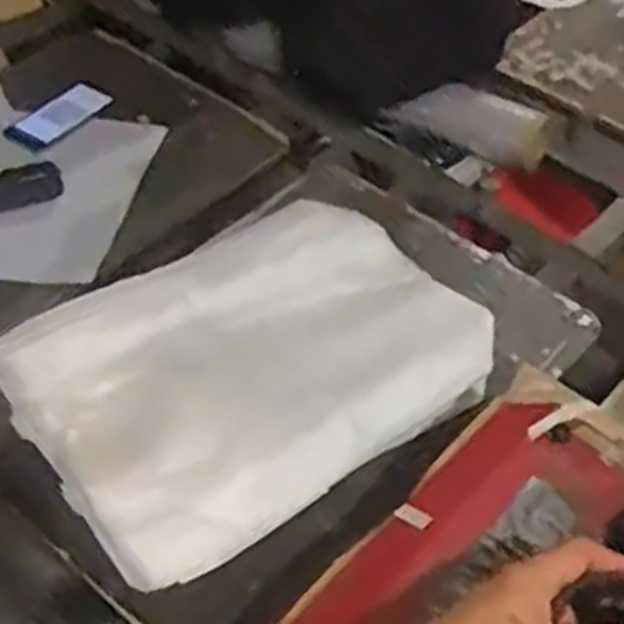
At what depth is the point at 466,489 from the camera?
2.155 feet

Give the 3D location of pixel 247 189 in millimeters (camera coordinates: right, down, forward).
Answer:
(-76, -144, 1129)

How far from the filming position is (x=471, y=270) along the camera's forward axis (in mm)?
1003

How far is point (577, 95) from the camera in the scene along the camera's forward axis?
3.966 feet

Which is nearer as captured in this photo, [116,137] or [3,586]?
[116,137]

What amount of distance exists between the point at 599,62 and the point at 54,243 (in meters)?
0.734

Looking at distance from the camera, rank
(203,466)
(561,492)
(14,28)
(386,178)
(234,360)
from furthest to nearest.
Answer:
(14,28) → (386,178) → (234,360) → (203,466) → (561,492)

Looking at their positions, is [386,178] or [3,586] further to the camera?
[3,586]

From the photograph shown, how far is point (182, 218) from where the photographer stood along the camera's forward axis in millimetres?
1096

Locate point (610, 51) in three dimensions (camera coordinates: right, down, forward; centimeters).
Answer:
(40.1, -34.8, 127.7)

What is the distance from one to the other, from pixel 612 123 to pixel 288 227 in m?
0.443

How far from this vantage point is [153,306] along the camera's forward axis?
3.004 feet

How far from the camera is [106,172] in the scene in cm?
110.5

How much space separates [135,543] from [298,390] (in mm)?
215

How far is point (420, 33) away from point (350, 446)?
66.2cm

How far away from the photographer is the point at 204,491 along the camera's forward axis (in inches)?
30.73

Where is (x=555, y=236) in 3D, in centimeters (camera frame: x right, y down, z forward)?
(28.1, -8.7, 108.4)

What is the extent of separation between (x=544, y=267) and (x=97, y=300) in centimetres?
49.3

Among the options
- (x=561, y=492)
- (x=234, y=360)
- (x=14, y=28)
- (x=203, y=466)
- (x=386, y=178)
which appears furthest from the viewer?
(x=14, y=28)

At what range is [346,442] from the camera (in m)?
0.816

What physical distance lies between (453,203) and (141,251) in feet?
1.194

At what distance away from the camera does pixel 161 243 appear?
1.072 m

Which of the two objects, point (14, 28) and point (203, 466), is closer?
point (203, 466)
